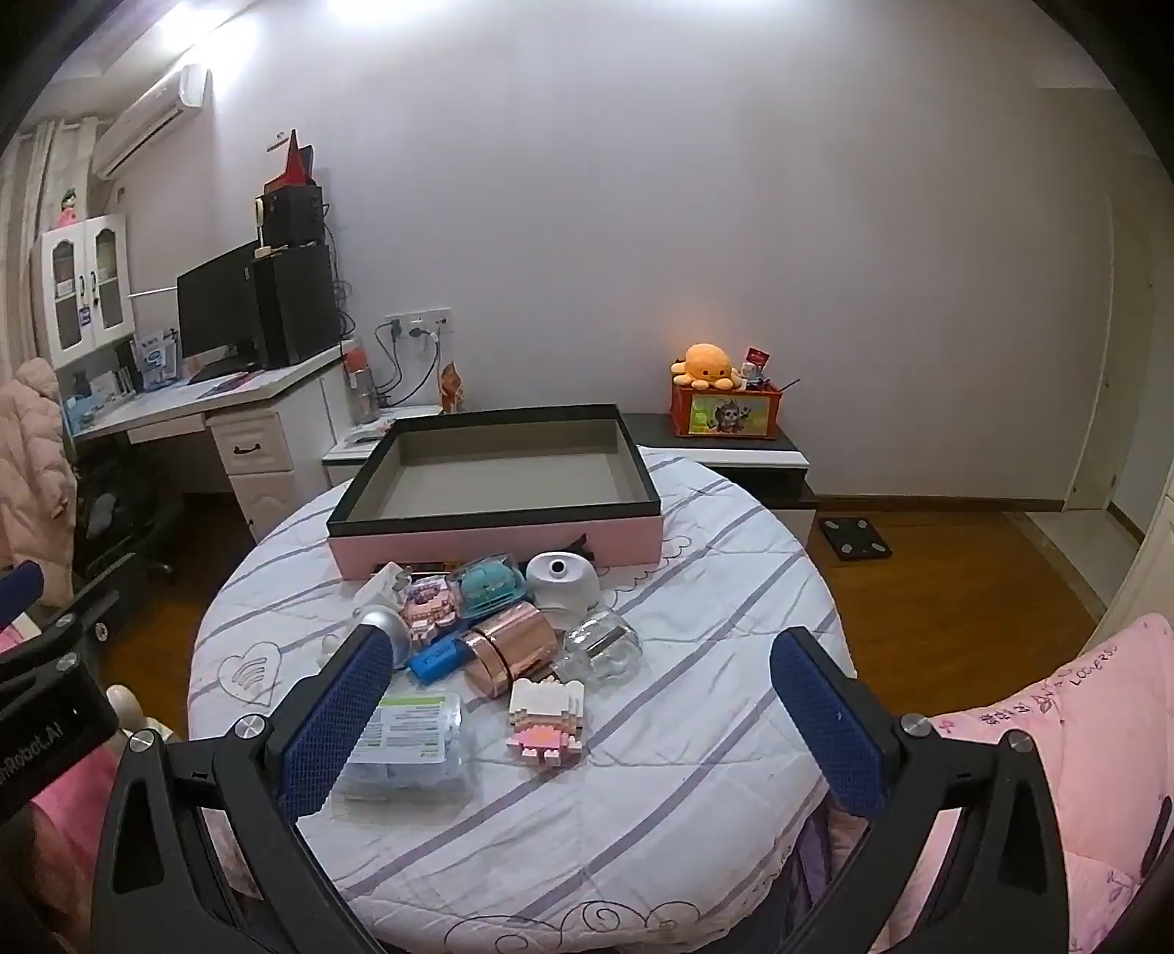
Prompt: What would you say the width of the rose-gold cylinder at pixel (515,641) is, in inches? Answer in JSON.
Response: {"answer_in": 1.6}

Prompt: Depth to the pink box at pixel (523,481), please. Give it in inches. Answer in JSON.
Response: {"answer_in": 19.7}

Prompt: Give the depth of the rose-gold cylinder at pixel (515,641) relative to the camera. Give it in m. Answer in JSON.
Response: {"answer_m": 0.268}

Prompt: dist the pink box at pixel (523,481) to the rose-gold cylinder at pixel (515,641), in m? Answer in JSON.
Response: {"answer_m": 0.257}

